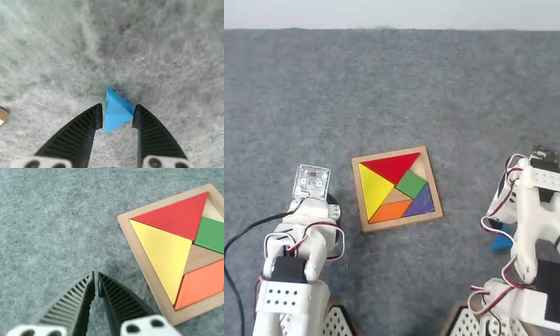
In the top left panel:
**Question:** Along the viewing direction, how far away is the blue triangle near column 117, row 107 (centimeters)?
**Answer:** 11.8cm

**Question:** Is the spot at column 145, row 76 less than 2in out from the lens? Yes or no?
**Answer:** no

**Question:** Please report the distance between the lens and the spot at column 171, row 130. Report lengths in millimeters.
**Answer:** 154mm

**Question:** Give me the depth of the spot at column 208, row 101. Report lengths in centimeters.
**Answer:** 13.2cm

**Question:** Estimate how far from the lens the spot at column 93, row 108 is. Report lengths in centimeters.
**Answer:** 11.7cm

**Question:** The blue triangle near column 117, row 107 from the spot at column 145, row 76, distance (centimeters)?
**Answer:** 3.1cm

